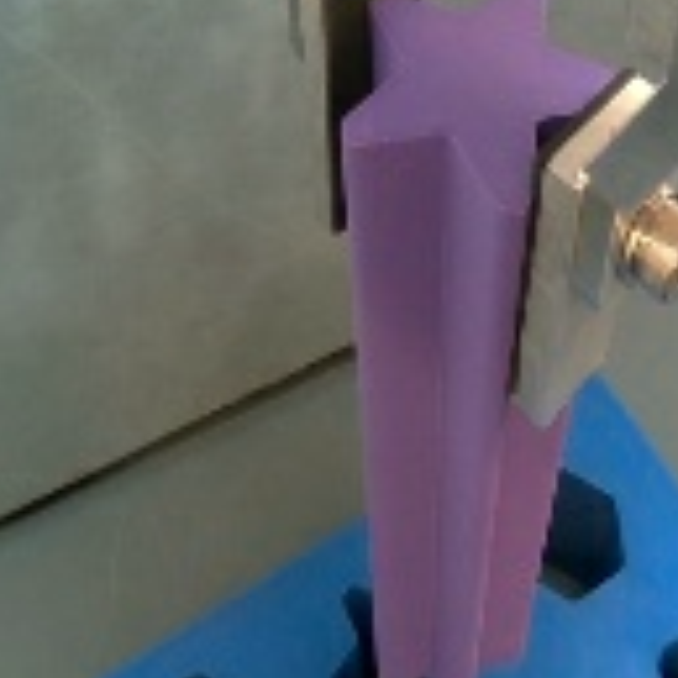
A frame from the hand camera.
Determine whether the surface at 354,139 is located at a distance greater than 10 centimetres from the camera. yes
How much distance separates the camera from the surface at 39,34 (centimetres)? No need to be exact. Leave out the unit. 36
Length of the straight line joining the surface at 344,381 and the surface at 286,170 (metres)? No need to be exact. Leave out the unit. 0.08
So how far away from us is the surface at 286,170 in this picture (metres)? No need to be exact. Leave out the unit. 0.39
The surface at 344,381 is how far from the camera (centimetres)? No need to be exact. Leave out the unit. 39
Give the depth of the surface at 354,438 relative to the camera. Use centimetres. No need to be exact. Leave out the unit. 37
